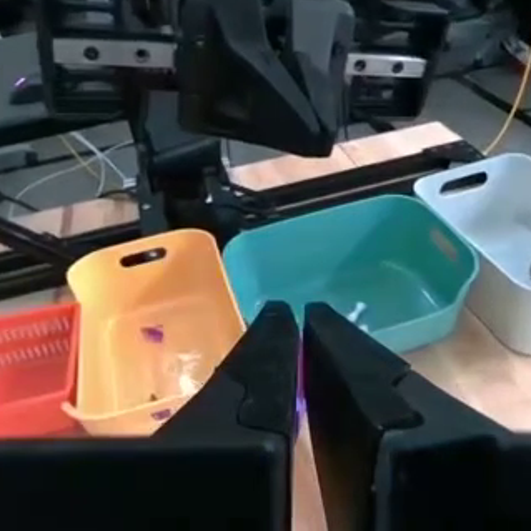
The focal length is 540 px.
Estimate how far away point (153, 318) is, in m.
0.55
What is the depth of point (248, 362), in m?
0.08
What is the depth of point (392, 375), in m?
0.07
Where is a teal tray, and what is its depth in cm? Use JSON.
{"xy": [373, 253], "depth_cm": 56.3}
